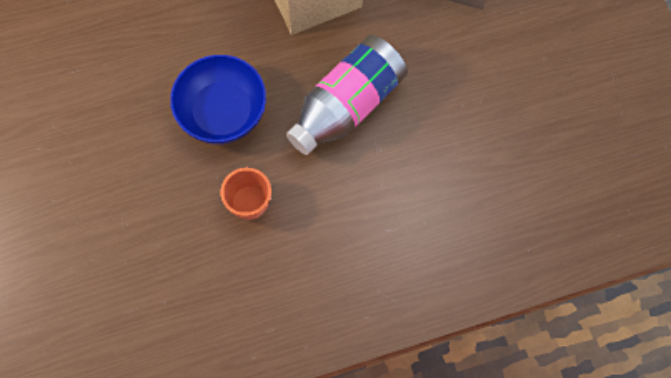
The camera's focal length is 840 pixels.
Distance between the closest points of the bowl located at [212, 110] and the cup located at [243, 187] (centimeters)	3 cm
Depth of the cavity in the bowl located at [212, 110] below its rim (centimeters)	3 cm
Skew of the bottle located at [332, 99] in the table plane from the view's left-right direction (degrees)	47 degrees
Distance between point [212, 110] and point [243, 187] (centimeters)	9 cm
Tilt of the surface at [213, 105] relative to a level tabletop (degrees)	0 degrees
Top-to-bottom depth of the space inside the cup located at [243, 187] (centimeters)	3 cm
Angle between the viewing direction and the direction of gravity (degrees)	18 degrees
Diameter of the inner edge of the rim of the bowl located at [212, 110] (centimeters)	9 cm
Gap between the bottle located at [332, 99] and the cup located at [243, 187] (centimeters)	5 cm
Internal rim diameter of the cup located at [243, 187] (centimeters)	4 cm
